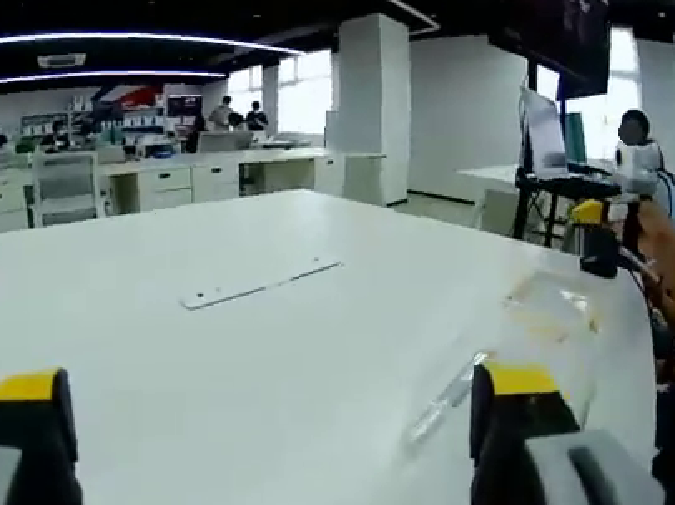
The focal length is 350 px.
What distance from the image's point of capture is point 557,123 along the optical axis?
0.96 metres

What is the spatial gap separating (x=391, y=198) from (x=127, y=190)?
130.87 inches

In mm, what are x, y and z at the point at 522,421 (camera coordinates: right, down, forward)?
(49, 44, 74)

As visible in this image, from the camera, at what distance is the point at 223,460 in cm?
22.8

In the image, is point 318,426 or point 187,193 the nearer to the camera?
point 318,426

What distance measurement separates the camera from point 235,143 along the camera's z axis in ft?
13.23

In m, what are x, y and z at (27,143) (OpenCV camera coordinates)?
(-4.426, -1.480, 3.390)

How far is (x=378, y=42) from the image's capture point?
3861 mm

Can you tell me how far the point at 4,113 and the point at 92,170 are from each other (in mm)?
4946

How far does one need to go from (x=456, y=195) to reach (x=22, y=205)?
5075 millimetres

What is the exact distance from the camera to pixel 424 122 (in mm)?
4958

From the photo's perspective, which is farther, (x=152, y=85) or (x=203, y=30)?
(x=152, y=85)

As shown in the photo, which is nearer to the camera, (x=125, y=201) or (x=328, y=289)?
(x=328, y=289)

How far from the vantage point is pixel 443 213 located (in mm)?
4330

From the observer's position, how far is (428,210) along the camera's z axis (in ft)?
14.80

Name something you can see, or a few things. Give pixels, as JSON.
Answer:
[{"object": "clear strip", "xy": [449, 399]}]

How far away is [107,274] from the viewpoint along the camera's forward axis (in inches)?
19.62

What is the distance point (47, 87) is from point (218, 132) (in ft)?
13.01
